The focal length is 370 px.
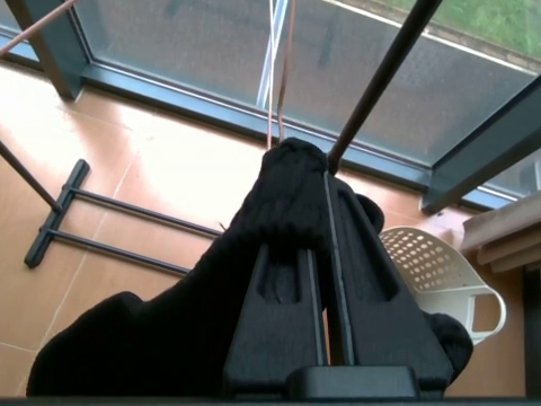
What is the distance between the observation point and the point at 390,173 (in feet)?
4.77

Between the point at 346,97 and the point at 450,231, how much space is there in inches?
27.99

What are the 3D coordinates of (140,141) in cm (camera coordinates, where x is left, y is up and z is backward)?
(49.5, 23.5, -141.5)

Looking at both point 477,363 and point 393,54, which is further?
point 477,363

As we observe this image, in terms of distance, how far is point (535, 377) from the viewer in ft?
4.12

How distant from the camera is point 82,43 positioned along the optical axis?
1.35m

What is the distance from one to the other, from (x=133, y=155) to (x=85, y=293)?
1.702ft

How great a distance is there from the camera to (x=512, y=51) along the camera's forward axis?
3.163ft

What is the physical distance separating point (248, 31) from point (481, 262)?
121.3cm

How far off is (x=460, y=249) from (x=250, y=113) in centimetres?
99.6

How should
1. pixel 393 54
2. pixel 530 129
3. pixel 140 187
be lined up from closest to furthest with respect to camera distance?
pixel 393 54 → pixel 530 129 → pixel 140 187

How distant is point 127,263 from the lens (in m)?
1.25

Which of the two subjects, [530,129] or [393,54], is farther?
[530,129]

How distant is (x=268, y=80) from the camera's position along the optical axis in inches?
51.44

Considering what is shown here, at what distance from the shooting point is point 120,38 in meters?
1.32

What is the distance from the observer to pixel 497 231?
124.6 centimetres

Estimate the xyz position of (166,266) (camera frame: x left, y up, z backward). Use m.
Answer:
(0.350, -0.215, -1.249)

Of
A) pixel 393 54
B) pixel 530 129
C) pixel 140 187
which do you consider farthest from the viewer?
pixel 140 187

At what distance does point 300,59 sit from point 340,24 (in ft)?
0.62

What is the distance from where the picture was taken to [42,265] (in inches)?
47.53

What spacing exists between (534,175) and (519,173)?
5.2 centimetres

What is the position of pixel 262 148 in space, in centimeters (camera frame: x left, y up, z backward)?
(3.1, 22.0, -147.7)

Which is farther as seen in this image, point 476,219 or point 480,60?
point 476,219
